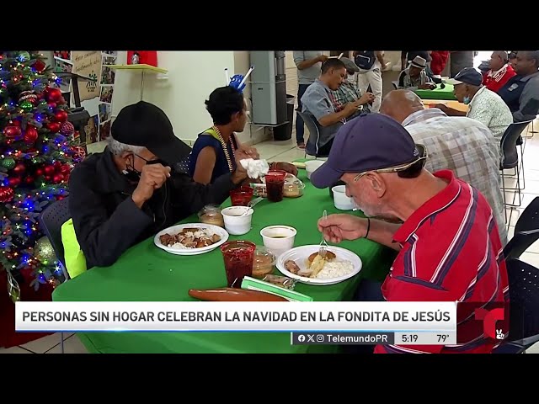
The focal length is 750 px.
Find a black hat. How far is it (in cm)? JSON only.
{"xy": [149, 131], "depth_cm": 227.8}
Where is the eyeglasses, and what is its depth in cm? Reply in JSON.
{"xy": [400, 167], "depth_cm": 186.5}
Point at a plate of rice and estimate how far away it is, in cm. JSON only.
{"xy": [319, 266], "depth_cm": 208.1}
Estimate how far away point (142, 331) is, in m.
1.881
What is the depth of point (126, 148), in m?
2.293
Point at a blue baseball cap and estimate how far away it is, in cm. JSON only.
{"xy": [366, 148], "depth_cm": 186.6}
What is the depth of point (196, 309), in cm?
186.9
